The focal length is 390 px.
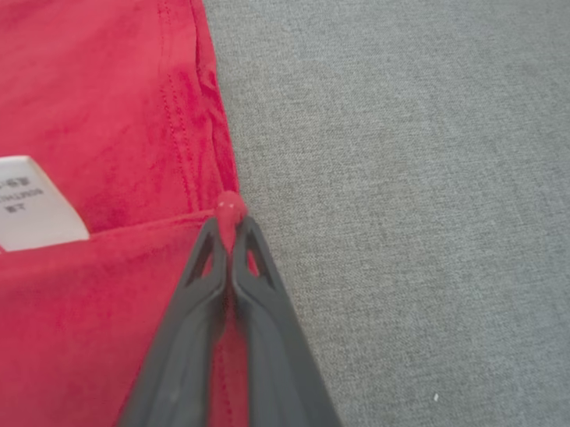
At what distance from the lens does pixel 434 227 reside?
0.155 metres

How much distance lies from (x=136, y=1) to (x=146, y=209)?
4.65 inches

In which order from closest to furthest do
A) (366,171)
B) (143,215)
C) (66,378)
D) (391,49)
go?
1. (66,378)
2. (143,215)
3. (366,171)
4. (391,49)

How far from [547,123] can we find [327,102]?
10.1cm

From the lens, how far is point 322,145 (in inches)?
6.44

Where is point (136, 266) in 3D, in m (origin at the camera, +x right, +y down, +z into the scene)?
(-0.050, 0.018, 0.124)

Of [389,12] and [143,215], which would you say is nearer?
[143,215]

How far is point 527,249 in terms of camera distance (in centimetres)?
15.6

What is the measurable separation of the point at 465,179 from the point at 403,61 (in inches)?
2.61

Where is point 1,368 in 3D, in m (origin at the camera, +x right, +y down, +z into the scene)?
(-0.091, 0.050, 0.112)

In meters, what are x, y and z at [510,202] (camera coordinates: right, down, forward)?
(0.090, -0.005, 0.163)

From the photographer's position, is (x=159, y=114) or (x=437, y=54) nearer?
(x=159, y=114)

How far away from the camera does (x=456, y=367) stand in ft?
0.447

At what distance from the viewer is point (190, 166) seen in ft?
0.483

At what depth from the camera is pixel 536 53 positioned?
204 millimetres

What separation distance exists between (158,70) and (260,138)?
0.186 feet

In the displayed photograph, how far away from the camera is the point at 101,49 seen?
0.173m

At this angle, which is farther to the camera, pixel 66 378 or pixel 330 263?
pixel 330 263

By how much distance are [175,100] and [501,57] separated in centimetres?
16.1

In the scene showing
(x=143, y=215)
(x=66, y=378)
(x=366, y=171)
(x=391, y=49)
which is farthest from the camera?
(x=391, y=49)

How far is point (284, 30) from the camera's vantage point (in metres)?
0.191

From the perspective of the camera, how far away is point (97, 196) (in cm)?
14.1

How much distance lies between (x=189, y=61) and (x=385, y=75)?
3.56 inches
